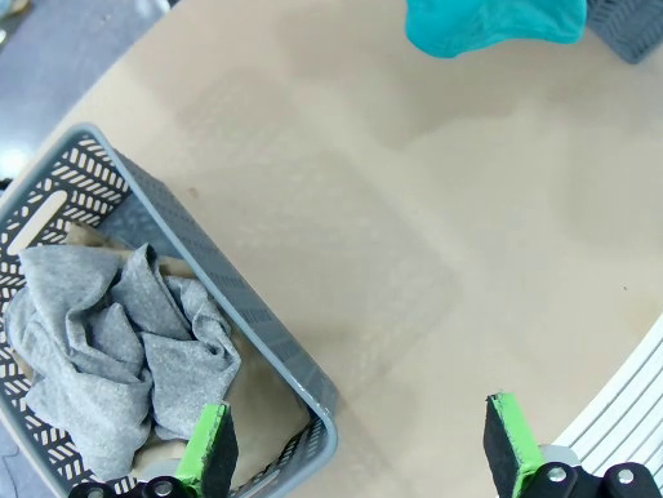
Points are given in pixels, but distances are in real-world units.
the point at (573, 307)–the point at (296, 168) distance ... 28.4cm
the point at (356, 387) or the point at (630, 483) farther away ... the point at (356, 387)
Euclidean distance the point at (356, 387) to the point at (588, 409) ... 32.3cm
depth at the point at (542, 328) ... 38.4cm
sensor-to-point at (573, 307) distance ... 38.3cm
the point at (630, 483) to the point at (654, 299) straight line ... 38.8cm
